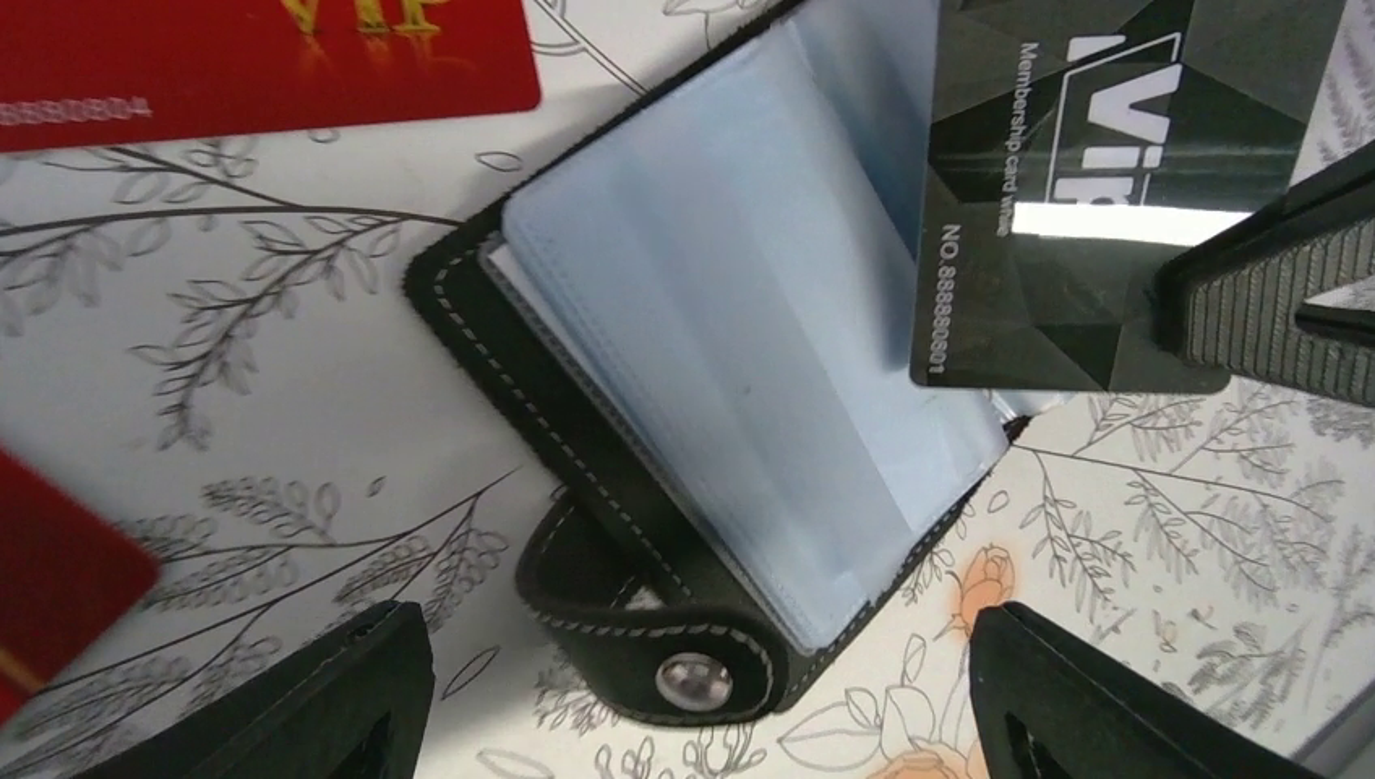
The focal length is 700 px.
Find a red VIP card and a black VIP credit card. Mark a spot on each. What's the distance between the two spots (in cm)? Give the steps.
Red VIP card: at (127, 72), depth ≈ 9.0 cm
Black VIP credit card: at (1124, 109), depth ≈ 10.6 cm
Difference across the image ≈ 13.9 cm
Depth difference = 10.6 - 9.0 = 1.6 cm
Total distance = sqrt(difference across the image^2 + depth difference^2) = sqrt(13.9^2 + 1.6^2) = 14.0 cm
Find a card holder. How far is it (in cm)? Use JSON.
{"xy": [689, 649], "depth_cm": 8.7}
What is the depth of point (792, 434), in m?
0.125
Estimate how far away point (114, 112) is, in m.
0.089
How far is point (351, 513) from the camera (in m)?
0.103
